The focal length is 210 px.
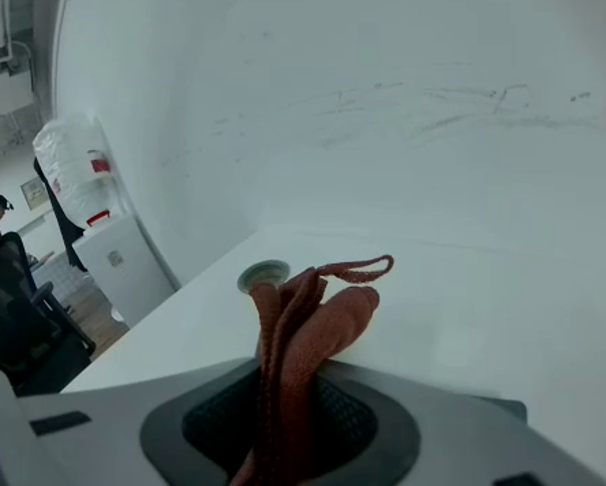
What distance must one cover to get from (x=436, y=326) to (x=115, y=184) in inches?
43.75

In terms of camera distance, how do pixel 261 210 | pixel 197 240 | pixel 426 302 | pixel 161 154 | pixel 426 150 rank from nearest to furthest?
pixel 426 302 → pixel 426 150 → pixel 261 210 → pixel 161 154 → pixel 197 240

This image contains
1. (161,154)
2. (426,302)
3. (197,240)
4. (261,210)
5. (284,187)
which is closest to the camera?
(426,302)

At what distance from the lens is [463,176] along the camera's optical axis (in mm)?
185

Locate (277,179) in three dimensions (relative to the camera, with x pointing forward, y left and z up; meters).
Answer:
(0.308, 0.038, 0.097)

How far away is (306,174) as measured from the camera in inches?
11.02

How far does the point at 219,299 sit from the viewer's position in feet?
0.750

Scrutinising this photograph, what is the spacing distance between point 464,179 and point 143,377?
380 mm

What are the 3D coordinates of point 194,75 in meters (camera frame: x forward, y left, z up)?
(0.278, 0.182, 0.293)

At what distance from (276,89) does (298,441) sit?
1.118ft

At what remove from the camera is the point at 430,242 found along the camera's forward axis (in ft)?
0.766

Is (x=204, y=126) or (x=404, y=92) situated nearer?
(x=404, y=92)

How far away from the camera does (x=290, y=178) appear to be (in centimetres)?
29.6

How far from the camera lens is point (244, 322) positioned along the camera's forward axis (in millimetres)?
190

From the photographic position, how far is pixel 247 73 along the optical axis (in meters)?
0.240

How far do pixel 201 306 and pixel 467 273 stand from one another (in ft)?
0.967

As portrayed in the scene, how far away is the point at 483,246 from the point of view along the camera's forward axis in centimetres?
20.0

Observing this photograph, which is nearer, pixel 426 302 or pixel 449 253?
pixel 426 302

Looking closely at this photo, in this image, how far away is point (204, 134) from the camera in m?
0.335

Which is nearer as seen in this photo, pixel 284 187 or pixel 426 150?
pixel 426 150

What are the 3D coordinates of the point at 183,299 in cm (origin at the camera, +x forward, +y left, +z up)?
(24.1, 15.8, -7.4)

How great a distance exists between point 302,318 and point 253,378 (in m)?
0.037

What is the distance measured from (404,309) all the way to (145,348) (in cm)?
26.8
